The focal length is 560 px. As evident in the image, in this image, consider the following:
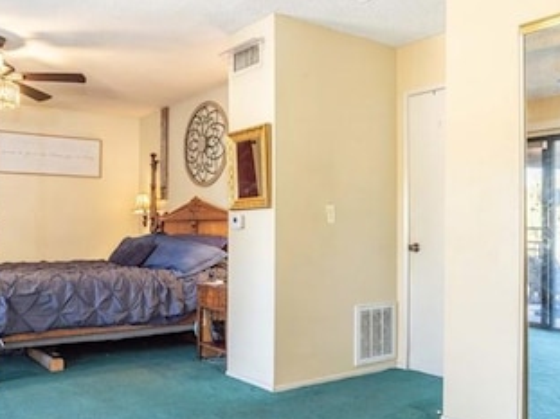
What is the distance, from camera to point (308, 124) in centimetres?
392

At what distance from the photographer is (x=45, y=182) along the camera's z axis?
617cm

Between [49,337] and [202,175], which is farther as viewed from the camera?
[202,175]

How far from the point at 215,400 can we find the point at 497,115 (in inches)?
89.0

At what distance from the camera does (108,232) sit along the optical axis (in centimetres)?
661

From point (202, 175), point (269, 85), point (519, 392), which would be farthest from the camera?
point (202, 175)

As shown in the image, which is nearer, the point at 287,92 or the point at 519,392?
the point at 519,392

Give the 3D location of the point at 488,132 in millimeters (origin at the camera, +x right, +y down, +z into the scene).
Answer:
(1068, -395, 3063)

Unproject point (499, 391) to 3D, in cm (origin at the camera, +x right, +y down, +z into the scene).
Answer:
(110, 93, 294)

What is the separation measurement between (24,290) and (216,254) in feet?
5.42

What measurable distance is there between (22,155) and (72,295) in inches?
106

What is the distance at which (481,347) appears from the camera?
303 cm

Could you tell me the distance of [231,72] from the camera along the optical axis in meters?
4.10

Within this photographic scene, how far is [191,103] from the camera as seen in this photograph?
5980 millimetres

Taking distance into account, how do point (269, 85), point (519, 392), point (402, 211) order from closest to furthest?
point (519, 392), point (269, 85), point (402, 211)

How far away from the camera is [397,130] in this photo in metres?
4.49

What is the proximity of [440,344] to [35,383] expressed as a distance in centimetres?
289

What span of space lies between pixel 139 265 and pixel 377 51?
281cm

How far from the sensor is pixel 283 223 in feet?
12.3

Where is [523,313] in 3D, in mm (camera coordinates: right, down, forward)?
(1193, 526, 2907)

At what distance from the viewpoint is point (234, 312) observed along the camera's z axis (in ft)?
13.1

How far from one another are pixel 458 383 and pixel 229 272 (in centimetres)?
171
